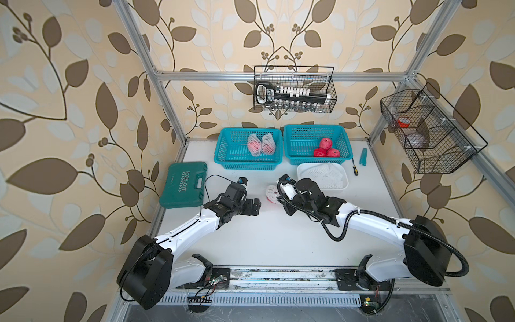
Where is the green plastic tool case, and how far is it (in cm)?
(184, 186), 96.5 cm
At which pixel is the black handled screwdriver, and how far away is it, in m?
(356, 172), 1.062 m
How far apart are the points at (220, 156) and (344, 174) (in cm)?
65.1
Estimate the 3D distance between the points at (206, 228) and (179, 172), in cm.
55.2
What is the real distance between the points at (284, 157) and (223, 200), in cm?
45.2
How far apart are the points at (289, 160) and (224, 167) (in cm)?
35.5
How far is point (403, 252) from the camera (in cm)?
46.2
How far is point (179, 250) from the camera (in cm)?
46.1
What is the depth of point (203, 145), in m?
1.221
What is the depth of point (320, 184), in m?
0.977
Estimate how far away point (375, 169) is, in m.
1.088
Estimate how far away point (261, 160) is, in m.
1.135
